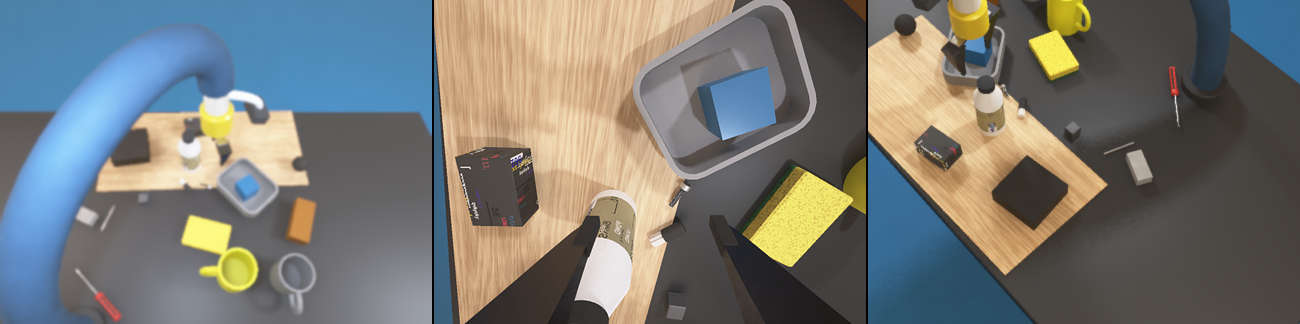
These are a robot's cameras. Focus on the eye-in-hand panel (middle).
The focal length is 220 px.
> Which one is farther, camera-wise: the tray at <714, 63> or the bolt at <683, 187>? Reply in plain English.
The bolt.
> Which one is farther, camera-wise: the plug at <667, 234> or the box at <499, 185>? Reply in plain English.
The plug.
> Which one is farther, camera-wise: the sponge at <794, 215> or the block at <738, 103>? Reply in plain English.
The sponge.
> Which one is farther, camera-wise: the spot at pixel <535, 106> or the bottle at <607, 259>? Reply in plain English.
The spot at pixel <535, 106>.
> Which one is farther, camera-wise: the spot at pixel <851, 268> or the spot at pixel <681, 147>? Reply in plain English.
The spot at pixel <851, 268>.
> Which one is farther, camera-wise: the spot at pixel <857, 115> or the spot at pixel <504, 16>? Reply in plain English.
The spot at pixel <857, 115>.
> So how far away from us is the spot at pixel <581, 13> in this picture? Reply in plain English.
I'd estimate 0.182 meters.
